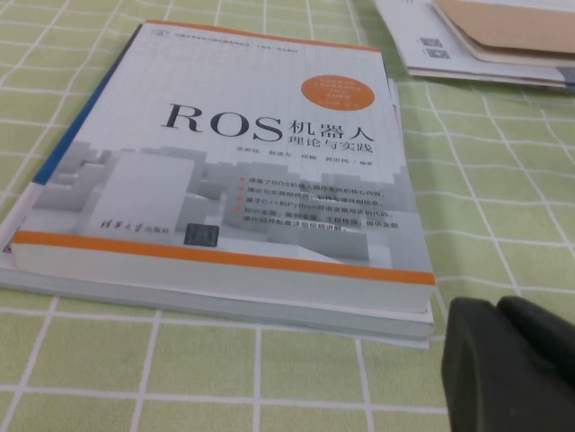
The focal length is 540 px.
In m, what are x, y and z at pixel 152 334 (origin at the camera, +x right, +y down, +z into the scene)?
(-0.063, 0.052, 0.253)

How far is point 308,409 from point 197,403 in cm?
4.6

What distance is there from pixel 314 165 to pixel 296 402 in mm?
132

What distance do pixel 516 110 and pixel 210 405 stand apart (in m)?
0.34

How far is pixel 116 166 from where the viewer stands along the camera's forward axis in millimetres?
293

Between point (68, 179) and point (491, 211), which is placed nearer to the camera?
point (68, 179)

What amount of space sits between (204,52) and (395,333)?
0.856ft

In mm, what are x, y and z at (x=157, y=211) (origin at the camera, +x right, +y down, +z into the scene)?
(-65, -5, 269)

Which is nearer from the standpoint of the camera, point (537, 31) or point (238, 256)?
point (238, 256)

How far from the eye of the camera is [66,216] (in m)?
0.27

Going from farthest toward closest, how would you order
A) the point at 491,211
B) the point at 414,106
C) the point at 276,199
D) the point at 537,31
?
the point at 537,31 > the point at 414,106 > the point at 491,211 > the point at 276,199

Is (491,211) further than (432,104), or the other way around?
(432,104)

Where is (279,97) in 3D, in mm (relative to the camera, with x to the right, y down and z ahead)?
(-6, -82, 363)

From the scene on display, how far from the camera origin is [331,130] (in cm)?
33.5

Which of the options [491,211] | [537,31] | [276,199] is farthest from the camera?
[537,31]

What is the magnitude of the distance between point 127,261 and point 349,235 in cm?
10.4

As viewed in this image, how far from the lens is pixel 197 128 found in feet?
1.07

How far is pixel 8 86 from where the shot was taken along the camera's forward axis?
41.4cm

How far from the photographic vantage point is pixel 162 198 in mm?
275

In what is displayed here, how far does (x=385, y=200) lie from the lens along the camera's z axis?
0.28 metres

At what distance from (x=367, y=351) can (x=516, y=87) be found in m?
0.31

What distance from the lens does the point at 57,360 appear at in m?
0.24

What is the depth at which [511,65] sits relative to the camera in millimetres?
464
